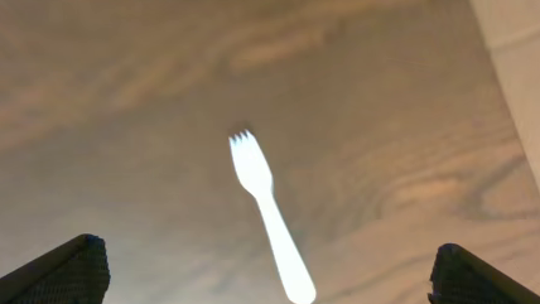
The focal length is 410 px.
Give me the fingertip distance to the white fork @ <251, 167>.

27.2 centimetres

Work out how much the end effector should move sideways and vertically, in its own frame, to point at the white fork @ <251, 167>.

left: 1.5 centimetres, then down: 11.7 centimetres

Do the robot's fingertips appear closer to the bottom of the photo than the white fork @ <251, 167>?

yes

